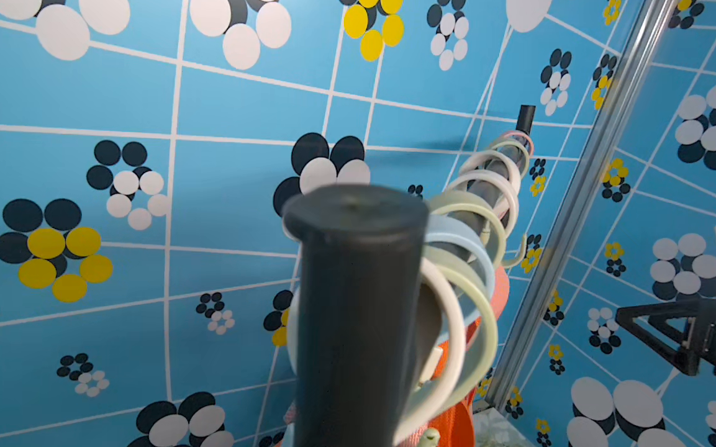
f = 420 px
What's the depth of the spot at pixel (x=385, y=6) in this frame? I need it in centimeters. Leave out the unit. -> 52.5
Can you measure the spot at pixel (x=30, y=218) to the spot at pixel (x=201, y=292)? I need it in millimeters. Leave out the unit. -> 208
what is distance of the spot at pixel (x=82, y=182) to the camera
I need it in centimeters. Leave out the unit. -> 39.4
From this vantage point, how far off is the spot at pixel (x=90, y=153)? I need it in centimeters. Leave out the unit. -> 39.1
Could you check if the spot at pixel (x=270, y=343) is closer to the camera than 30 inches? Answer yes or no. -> Yes.
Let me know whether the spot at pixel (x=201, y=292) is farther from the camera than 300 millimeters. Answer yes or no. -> Yes.
